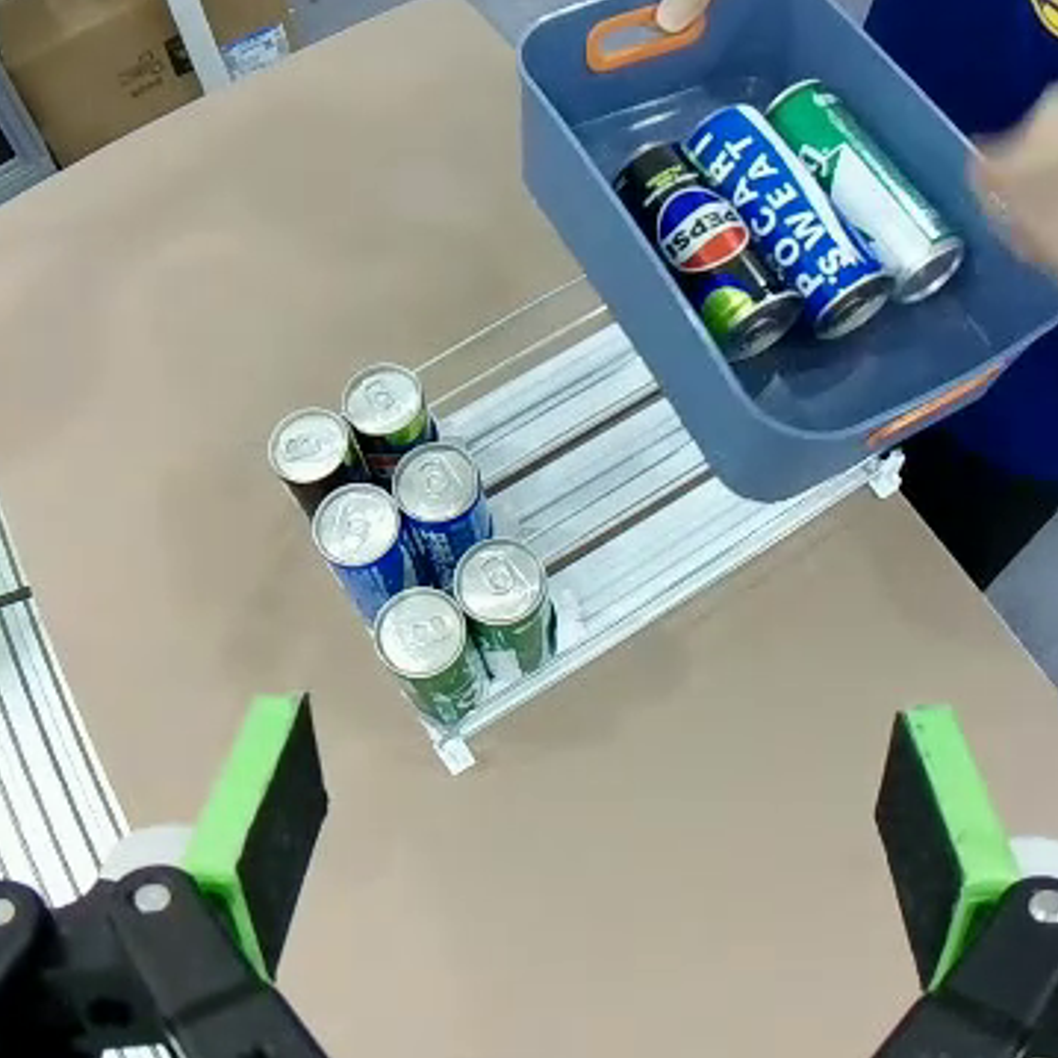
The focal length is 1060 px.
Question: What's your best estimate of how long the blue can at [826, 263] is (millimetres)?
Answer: 138 millimeters

